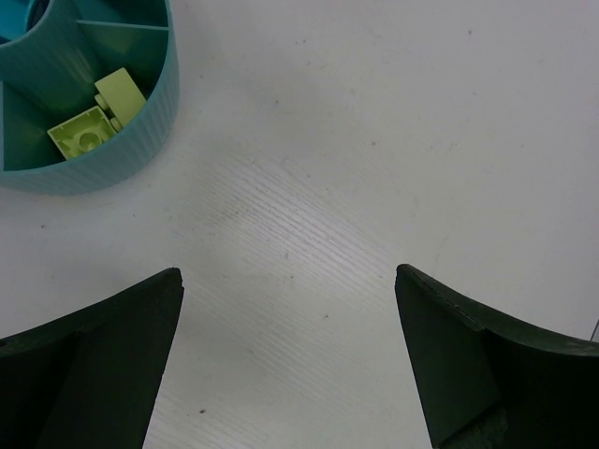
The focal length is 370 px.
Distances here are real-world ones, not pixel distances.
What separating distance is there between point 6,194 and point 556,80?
0.485m

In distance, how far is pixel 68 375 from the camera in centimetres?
7.7

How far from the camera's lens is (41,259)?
245 millimetres

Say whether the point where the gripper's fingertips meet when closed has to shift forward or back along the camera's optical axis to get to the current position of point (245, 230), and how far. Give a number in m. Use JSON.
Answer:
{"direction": "forward", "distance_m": 0.130}

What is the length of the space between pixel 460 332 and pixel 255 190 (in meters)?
0.215

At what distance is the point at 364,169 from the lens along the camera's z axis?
307 millimetres

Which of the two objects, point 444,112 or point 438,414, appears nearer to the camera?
point 438,414

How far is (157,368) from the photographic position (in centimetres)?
12.2

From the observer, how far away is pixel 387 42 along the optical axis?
12.69 inches

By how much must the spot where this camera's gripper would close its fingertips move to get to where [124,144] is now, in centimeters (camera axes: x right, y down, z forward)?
(-8.4, -6.1, 3.7)

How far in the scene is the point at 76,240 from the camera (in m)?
0.251

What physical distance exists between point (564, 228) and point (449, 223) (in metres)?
0.129

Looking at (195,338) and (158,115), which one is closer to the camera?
(158,115)

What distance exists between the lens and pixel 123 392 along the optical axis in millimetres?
99

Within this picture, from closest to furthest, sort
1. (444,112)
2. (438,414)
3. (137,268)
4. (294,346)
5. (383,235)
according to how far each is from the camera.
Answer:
(438,414) → (137,268) → (294,346) → (383,235) → (444,112)

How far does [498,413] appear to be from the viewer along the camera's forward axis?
0.236 feet

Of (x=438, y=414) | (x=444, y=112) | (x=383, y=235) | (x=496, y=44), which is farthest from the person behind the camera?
(x=496, y=44)

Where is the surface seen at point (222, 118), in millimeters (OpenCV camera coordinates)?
(-60, -83, 282)

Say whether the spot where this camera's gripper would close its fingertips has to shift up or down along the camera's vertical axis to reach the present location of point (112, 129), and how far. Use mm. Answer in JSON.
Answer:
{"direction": "up", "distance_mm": 75}

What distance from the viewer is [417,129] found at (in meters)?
0.323

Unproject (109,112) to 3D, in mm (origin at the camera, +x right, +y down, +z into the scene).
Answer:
(-115, -68, 219)

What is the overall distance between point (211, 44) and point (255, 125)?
0.235 ft

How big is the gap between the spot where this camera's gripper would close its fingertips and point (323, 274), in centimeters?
14.5

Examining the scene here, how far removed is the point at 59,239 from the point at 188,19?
189mm

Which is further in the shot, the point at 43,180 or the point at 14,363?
the point at 43,180

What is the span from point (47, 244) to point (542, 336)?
28.0 centimetres

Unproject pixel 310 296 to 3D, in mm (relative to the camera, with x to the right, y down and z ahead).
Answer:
(7, 53, 287)
